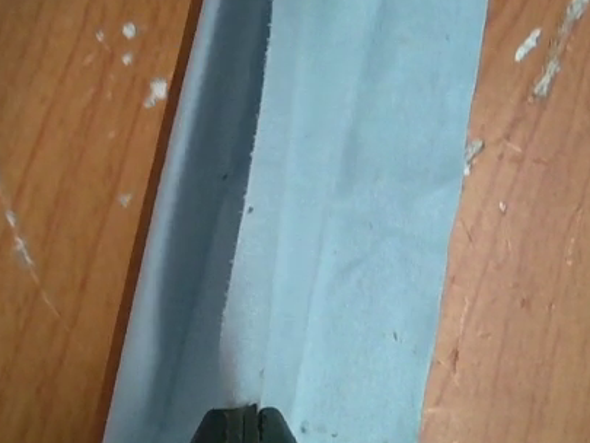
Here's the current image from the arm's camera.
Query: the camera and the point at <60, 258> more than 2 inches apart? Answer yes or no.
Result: yes
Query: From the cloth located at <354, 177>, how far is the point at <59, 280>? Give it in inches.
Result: roughly 2.7 inches
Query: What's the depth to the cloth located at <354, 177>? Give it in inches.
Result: roughly 5.1 inches
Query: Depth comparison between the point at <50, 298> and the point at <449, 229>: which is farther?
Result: the point at <449, 229>
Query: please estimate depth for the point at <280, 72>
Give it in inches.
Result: roughly 5.0 inches
